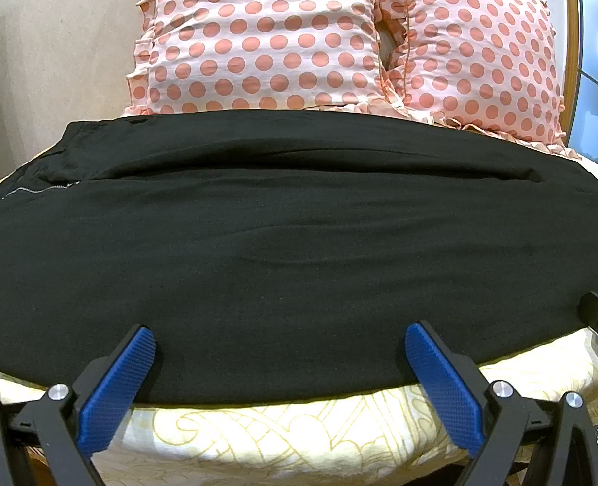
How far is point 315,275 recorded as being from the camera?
138 millimetres

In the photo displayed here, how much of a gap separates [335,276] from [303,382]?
5.6cm

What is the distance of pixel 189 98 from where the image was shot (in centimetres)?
43.9

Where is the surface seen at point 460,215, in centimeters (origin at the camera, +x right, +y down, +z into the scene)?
(11.3, -1.9, 19.0)

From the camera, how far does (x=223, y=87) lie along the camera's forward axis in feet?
1.414

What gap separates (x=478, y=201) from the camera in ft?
0.700

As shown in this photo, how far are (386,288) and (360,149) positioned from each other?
0.532ft

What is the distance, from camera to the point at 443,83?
441 mm

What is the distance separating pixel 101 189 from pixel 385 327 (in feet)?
0.752

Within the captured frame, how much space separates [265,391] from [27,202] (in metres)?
0.284

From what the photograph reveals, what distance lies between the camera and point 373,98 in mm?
454

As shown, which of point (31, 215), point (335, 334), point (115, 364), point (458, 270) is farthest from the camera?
point (31, 215)

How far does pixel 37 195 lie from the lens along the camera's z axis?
0.702 ft

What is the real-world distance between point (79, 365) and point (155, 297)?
47 mm

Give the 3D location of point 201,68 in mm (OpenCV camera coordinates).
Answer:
(-154, -283, 412)

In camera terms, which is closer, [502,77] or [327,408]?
[327,408]

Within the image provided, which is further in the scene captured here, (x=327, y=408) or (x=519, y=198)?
(x=519, y=198)

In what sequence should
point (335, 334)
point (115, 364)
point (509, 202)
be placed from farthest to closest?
point (509, 202)
point (335, 334)
point (115, 364)

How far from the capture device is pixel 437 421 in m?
0.084

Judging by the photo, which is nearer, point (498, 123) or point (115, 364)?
point (115, 364)

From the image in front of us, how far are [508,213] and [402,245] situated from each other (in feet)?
0.401

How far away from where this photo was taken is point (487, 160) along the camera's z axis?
0.275 meters

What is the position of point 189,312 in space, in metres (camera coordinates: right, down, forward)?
(-0.044, 0.029, 0.116)
